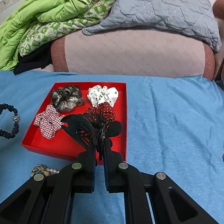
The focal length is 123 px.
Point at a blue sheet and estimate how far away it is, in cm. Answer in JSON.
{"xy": [169, 111], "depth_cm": 30.3}
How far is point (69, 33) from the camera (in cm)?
44.2
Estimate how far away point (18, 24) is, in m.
0.402
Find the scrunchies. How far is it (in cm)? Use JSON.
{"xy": [67, 97], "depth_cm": 33.1}
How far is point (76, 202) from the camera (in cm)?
18.3
